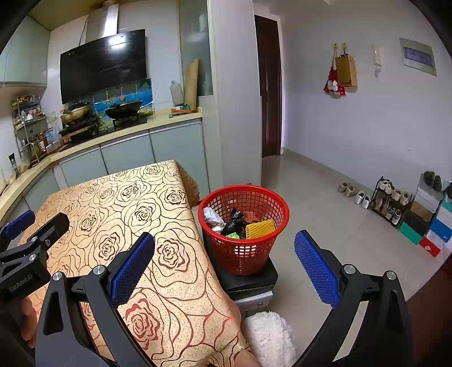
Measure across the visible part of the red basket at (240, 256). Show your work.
Actual size ≈ 19.2 cm
Opposite edges: (211, 243), (287, 205)
Apparent size = √((287 - 211)² + (243 - 205)²) = 85 px
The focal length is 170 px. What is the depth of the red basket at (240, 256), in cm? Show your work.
Depth = focal length × actual size / apparent size = 170 × 19.2 / 85 = 38.4 cm
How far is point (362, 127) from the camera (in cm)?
126.6
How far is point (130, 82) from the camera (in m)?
1.226
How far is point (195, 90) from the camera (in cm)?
107.6
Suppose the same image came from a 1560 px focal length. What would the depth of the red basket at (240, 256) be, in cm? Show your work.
Depth = focal length × actual size / apparent size = 1560 × 19.2 / 85 = 352.4 cm
